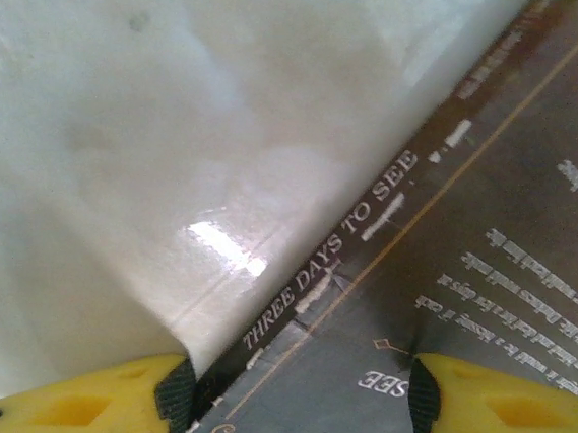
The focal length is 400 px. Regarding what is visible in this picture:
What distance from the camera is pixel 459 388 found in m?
0.071

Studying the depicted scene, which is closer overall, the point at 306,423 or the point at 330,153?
the point at 330,153

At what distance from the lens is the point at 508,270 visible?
0.254 ft

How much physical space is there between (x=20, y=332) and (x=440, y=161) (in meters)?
0.080

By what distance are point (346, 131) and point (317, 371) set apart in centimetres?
5.0

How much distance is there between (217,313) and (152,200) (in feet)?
0.098

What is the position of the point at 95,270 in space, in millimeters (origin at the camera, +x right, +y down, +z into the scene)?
(-34, 9, 70)

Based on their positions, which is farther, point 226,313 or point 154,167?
point 226,313

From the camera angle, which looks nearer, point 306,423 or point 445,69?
point 445,69

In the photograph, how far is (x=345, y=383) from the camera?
8.7 cm

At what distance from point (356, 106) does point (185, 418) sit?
0.079 metres

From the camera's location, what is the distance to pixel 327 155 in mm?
68

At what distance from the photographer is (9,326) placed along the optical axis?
0.236ft

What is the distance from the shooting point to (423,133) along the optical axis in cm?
6.5

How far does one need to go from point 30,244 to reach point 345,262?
52mm

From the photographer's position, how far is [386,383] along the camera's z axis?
0.090 metres

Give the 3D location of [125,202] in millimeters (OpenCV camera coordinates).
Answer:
(-26, -2, 64)

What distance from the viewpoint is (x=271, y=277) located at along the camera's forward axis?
8.1 centimetres

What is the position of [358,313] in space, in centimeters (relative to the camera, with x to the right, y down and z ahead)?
(1.3, 1.9, 7.6)

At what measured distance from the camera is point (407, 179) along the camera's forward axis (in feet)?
0.214

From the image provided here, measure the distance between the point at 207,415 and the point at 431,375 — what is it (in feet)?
0.156
